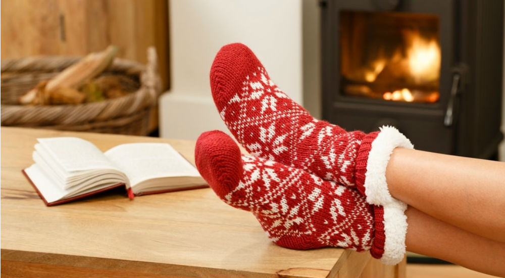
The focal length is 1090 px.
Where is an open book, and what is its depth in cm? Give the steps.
Pixel: (106, 169)
Endpoints: (22, 170), (197, 170)
Size in pixels = 197 − 22 = 175 px
Physical size ≈ 30.1 cm
Depth = focal length × physical size / size in pixels = 1090 × 30.1 / 175 = 187.5 cm
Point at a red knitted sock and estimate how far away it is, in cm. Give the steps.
Pixel: (293, 200)
Endpoints: (195, 155), (402, 252)
Size in pixels = √((402 − 195)² + (252 − 155)²) = 229 px
Physical size ≈ 34.4 cm
Depth = focal length × physical size / size in pixels = 1090 × 34.4 / 229 = 163.7 cm
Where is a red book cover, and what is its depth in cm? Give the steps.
Pixel: (104, 189)
Endpoints: (38, 192), (207, 186)
Size in pixels = √((207 − 38)² + (192 − 186)²) = 169 px
Physical size ≈ 28.5 cm
Depth = focal length × physical size / size in pixels = 1090 × 28.5 / 169 = 183.8 cm
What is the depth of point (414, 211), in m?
1.644
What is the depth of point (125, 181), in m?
1.834
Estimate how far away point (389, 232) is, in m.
1.621
